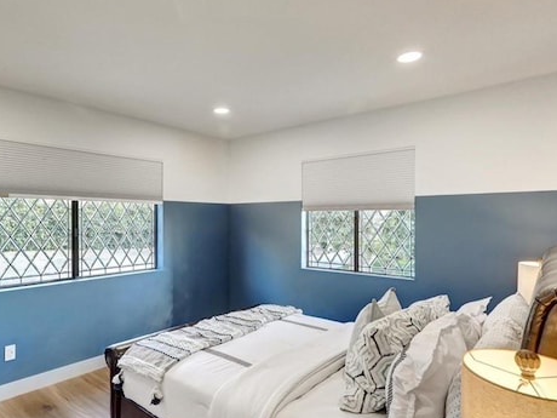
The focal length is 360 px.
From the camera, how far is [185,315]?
13.6ft

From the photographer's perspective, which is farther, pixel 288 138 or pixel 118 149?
pixel 288 138

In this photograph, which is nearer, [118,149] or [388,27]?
[388,27]

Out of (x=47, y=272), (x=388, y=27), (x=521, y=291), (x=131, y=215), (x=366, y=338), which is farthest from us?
(x=131, y=215)

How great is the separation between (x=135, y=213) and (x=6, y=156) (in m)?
1.33

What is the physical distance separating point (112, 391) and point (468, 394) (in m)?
2.26

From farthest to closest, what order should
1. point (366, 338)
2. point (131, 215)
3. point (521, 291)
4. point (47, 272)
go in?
point (131, 215) → point (47, 272) → point (521, 291) → point (366, 338)

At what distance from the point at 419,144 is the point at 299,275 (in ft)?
5.93

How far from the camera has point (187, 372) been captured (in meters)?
1.96

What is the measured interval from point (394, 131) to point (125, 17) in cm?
254

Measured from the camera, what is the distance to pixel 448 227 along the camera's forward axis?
327 centimetres

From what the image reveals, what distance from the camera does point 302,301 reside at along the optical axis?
13.3ft

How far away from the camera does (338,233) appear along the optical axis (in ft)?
13.1

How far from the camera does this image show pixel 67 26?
1.91m

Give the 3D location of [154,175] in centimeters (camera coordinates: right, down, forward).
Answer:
(-137, -37, 386)

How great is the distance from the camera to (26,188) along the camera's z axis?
9.23ft

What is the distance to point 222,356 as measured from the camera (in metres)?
2.18

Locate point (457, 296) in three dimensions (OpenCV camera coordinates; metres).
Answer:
(1.49, 0.74, 3.20)

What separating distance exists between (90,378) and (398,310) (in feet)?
9.03

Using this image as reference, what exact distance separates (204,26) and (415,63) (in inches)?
58.8

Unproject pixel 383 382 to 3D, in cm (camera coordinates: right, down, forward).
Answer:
(45, 76, 161)

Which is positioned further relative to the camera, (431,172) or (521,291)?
(431,172)

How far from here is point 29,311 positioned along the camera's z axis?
280 centimetres
